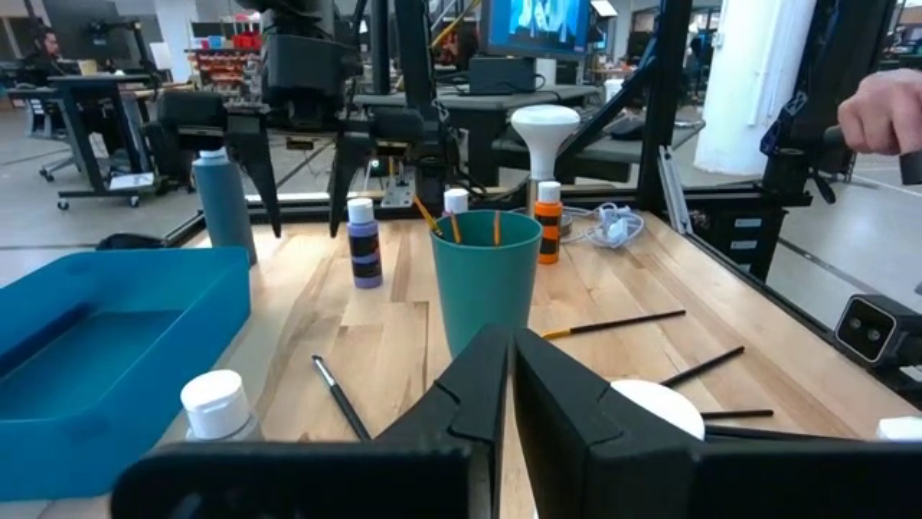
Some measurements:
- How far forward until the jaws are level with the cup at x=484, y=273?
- 21.9 centimeters
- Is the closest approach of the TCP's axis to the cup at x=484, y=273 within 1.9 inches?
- no
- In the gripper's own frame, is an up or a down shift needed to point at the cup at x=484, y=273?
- down
